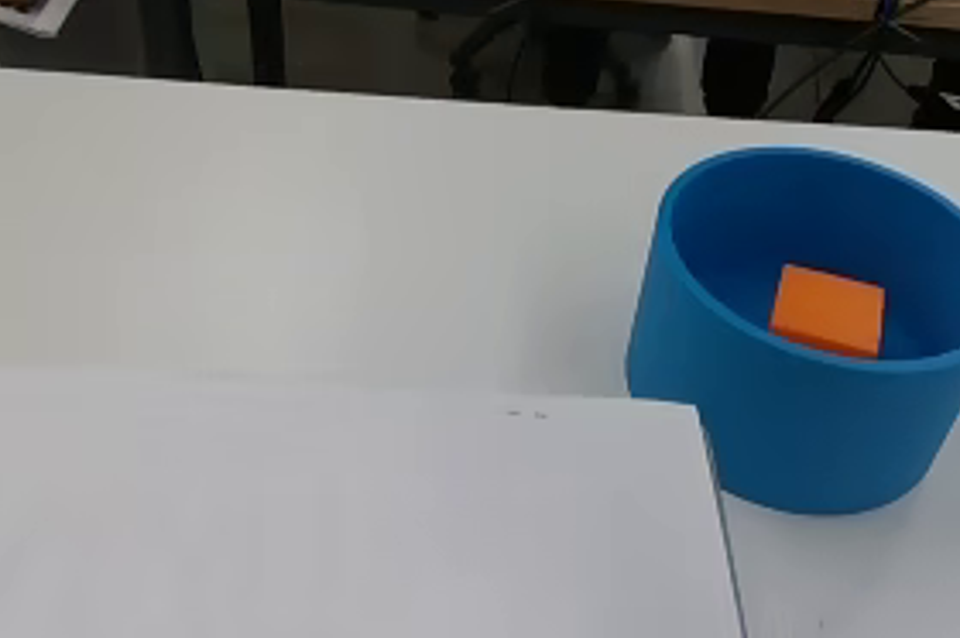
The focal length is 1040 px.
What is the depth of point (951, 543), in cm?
49.9
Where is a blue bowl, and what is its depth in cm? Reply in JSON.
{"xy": [776, 416], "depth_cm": 46.5}
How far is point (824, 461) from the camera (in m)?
0.476
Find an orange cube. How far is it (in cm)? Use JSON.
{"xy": [828, 310], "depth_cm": 52.2}
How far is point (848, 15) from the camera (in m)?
1.266
